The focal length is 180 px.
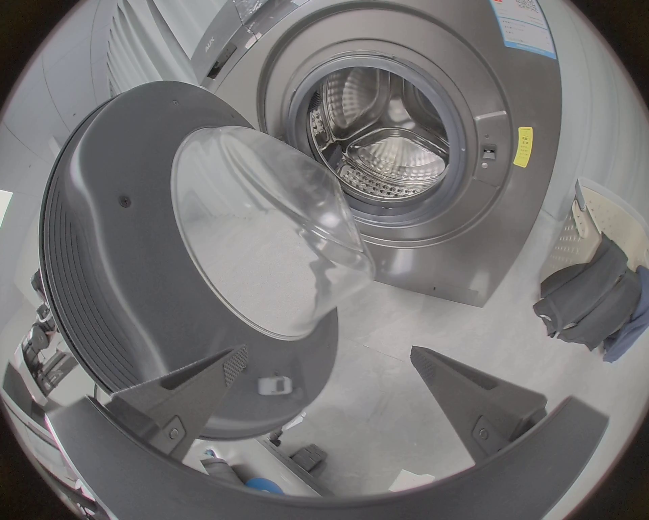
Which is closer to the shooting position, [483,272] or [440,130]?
[483,272]

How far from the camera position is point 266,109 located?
0.268 metres

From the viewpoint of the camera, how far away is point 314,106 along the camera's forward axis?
0.272 meters

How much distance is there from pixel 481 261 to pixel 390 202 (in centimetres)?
23.7

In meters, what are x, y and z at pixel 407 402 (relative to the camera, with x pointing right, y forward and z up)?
(0.222, 0.364, -0.382)

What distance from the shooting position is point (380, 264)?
50.8cm

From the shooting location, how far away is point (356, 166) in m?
0.576

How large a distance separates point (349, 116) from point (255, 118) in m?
0.331

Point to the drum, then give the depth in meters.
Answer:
[379, 136], 0.468 meters

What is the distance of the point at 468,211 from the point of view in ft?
0.778

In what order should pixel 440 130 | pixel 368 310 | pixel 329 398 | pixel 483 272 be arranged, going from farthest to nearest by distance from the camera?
pixel 368 310
pixel 329 398
pixel 440 130
pixel 483 272

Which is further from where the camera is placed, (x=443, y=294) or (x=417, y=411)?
(x=443, y=294)

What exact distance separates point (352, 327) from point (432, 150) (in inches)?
24.10

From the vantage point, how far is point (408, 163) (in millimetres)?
482

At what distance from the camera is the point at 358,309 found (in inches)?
23.80

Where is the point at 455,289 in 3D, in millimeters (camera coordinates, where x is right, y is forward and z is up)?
(350, 403, -80)

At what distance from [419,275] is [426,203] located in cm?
23.0

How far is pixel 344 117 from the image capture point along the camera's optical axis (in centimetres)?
48.0
